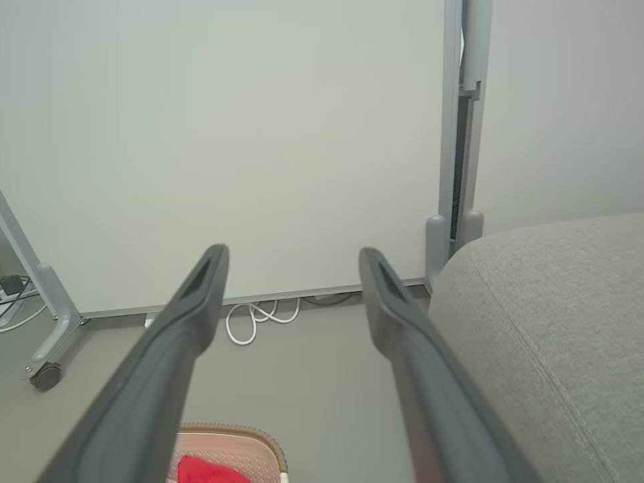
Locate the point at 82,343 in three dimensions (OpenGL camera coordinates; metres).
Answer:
(-0.667, -0.284, -0.856)

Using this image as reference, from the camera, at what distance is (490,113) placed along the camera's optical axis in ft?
2.084

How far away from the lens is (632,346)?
0.252 m

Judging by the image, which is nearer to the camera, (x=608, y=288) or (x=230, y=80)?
(x=608, y=288)

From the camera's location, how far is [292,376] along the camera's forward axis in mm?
702

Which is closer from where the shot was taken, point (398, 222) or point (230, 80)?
point (230, 80)

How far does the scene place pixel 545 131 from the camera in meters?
0.653

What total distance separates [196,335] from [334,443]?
59.2cm

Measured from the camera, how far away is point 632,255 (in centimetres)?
33.8

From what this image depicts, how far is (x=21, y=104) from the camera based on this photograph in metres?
0.590

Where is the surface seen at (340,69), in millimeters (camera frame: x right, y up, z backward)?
(33, 310, -588)

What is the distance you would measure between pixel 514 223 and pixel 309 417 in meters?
0.601

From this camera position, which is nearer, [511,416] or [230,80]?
[511,416]

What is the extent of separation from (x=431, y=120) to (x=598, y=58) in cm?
30.6

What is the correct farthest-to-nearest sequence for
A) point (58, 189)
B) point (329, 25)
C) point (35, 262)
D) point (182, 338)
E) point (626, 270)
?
1. point (35, 262)
2. point (58, 189)
3. point (329, 25)
4. point (626, 270)
5. point (182, 338)

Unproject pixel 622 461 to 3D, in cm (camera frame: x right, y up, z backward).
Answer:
(18.3, -13.4, -20.0)

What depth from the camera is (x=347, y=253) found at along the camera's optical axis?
77.7 centimetres

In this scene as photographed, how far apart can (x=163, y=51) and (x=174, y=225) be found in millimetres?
353

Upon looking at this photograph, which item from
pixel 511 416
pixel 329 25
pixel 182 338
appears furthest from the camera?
pixel 329 25

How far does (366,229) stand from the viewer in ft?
2.450

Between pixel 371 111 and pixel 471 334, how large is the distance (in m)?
0.440

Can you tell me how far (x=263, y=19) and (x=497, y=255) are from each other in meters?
0.521

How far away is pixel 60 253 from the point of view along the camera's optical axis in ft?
2.484
